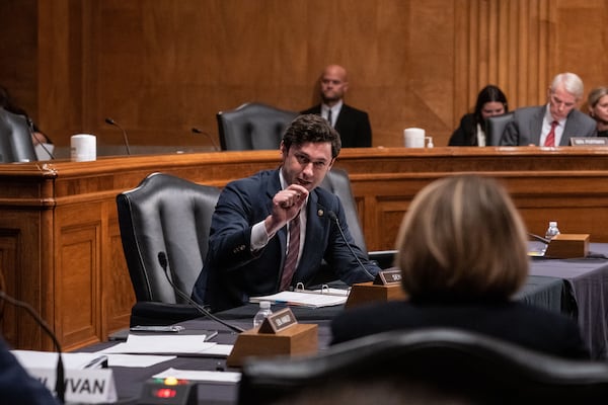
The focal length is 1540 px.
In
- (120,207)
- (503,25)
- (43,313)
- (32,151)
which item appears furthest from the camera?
(503,25)

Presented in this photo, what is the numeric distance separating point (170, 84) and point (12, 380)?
34.7 feet

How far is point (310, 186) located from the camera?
18.5 ft

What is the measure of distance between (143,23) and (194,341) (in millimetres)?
9221

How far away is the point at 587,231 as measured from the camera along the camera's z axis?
30.3 ft

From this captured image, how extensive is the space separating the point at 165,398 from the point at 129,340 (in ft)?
4.02

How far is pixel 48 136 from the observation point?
12843mm

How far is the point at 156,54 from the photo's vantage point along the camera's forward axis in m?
12.9

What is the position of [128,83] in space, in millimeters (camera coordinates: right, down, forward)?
(-1496, -1013, 13070)

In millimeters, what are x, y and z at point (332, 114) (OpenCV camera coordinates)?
(222, -673, 11796)

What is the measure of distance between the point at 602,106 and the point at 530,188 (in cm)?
194

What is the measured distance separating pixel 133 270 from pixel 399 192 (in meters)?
4.29

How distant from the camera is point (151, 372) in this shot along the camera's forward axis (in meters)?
3.51

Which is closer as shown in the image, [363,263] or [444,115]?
[363,263]

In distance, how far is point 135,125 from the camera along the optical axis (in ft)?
42.7

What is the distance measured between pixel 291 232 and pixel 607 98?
19.2 ft

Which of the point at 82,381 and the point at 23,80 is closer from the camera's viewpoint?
the point at 82,381

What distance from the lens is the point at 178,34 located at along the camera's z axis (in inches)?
506

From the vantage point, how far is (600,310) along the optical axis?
6.10 m

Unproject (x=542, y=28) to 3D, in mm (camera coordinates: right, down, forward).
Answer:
(1884, -1372, 12122)

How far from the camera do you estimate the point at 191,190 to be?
5.81 metres

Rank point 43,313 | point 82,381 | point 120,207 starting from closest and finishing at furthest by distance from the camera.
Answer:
point 82,381 → point 120,207 → point 43,313

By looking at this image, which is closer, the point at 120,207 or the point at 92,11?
the point at 120,207
